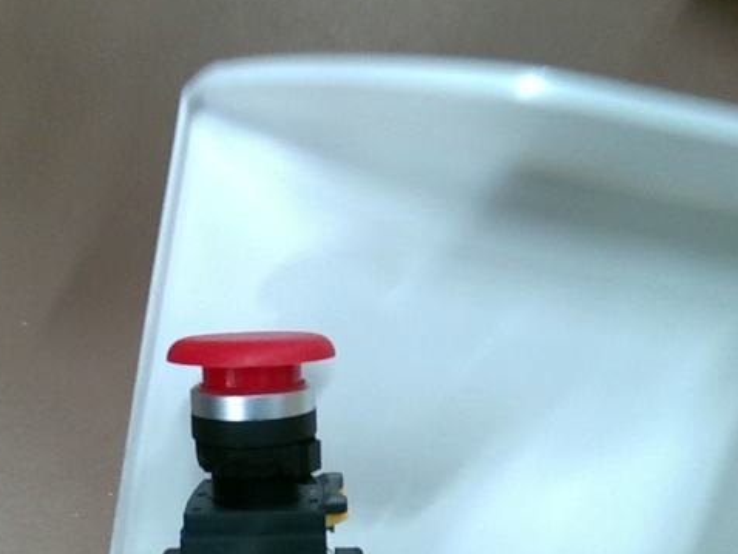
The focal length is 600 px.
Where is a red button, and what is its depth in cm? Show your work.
Position in the image: (252, 363)
Opposite edges: (250, 332), (250, 394)
Span in the image = 394 - 332 = 62 px
Physical span ≈ 1.5 cm
Depth = focal length * physical span / span in the image = 600 * 1.5 / 62 = 14.5 cm
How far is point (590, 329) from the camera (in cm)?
26.0
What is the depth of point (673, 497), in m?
0.271
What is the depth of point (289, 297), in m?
0.247
